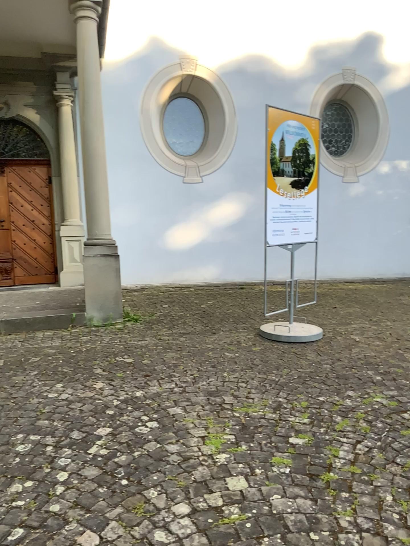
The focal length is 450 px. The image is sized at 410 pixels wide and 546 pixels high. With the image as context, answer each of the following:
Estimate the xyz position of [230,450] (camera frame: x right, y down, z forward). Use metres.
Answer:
(0.14, 0.97, 2.40)

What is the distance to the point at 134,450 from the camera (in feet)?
7.86

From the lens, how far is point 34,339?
15.1ft

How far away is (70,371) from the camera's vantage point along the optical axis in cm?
359

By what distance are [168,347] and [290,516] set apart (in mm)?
2425

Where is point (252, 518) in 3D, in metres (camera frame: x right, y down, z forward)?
(0.20, 1.05, 1.88)

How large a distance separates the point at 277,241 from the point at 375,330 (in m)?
1.40

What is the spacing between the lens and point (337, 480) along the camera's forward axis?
2146mm

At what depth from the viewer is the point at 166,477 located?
84.9 inches

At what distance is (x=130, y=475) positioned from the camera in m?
2.17

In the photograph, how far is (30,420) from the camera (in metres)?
2.73

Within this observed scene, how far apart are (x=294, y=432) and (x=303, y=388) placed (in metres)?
0.70

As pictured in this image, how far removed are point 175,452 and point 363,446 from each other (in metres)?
1.01

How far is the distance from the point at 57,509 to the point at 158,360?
194 centimetres

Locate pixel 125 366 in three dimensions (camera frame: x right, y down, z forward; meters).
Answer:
(-0.64, 0.81, 3.68)

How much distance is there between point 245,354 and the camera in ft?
13.2

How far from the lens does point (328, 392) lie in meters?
3.18
